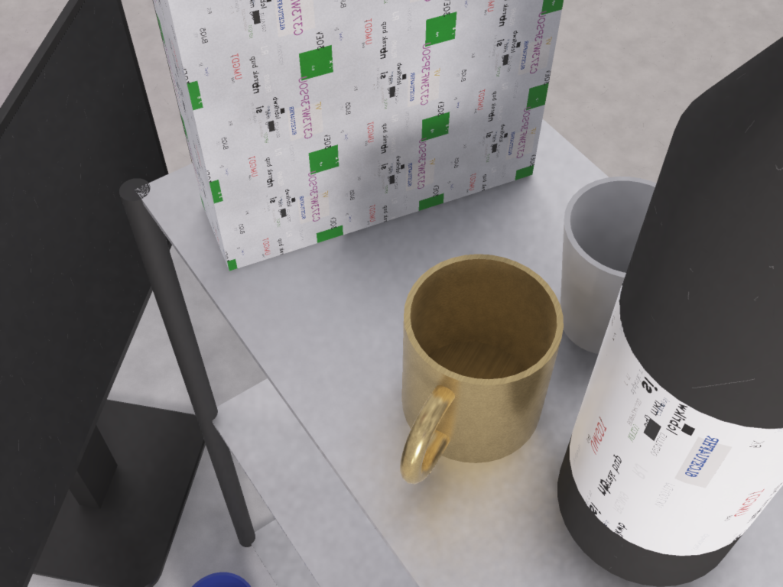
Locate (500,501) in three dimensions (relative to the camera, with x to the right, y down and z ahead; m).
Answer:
(0.054, 0.102, 0.459)

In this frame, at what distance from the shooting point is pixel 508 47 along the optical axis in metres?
0.494

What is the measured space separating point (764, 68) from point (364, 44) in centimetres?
23.9

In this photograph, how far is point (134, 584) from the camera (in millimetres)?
1005

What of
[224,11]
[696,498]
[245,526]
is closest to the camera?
[696,498]

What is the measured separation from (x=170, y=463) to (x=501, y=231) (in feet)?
2.173

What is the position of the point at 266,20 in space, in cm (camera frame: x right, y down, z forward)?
(-5.6, -12.3, 42.0)

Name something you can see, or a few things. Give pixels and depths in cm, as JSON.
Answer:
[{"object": "mug", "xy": [475, 340], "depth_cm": 50.9}]

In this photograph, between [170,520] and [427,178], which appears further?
[170,520]

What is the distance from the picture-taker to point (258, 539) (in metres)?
1.039

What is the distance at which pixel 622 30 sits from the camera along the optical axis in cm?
286.2

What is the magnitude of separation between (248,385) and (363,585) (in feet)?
1.581

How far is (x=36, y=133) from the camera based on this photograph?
770 mm

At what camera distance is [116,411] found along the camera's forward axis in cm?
113.0

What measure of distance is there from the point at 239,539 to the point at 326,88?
68.6cm

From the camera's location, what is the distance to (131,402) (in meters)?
1.149

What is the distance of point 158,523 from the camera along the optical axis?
3.429ft

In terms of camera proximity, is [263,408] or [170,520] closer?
[263,408]
